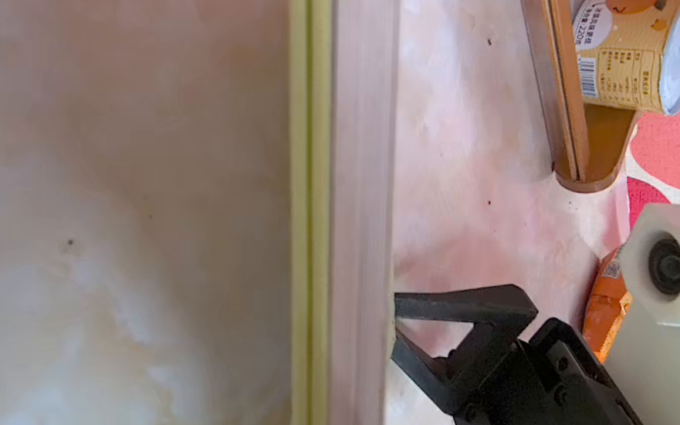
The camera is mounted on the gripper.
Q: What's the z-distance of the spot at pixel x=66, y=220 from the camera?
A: 12.2 centimeters.
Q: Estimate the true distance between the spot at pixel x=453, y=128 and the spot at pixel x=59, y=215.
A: 19.6 centimeters.
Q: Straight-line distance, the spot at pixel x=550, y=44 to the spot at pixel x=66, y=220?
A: 27.5 centimeters.
